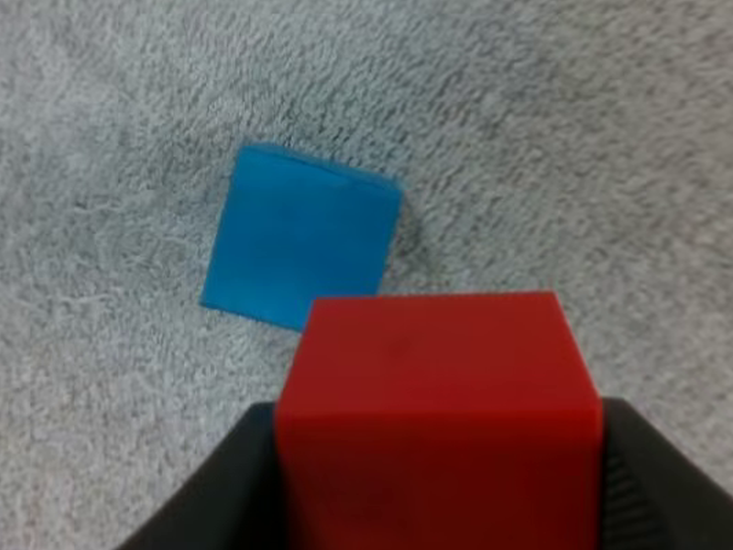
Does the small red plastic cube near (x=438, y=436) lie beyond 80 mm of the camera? Yes
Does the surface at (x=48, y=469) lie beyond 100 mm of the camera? Yes
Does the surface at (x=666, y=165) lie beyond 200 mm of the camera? Yes
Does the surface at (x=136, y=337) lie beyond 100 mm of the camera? Yes
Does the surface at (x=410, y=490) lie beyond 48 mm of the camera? Yes
